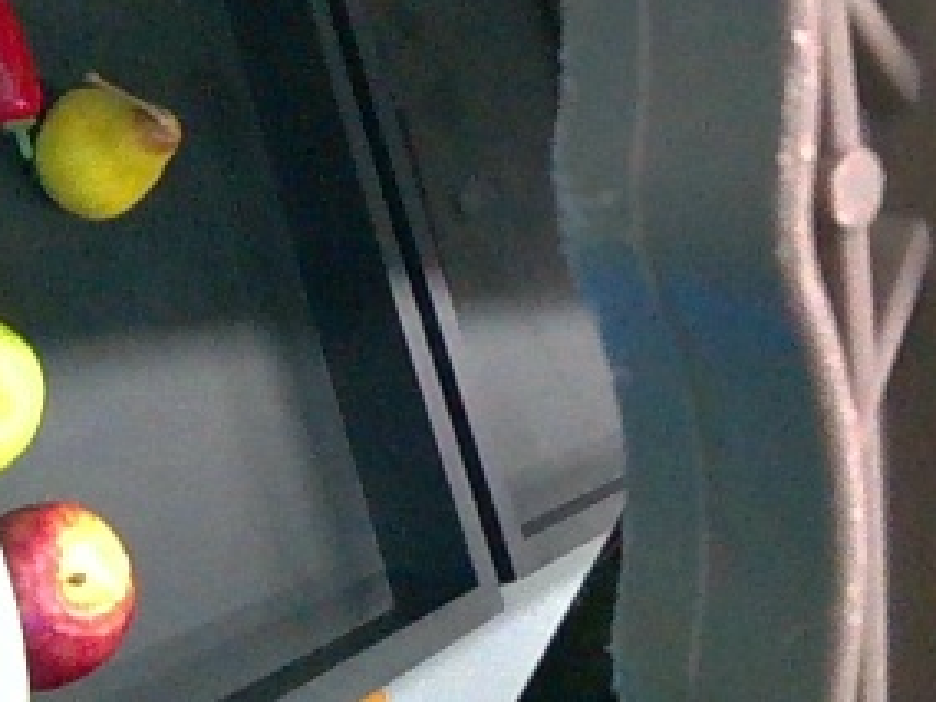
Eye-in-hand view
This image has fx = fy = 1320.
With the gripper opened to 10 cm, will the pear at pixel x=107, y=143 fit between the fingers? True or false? true
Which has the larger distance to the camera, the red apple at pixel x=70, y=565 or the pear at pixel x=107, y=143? the pear
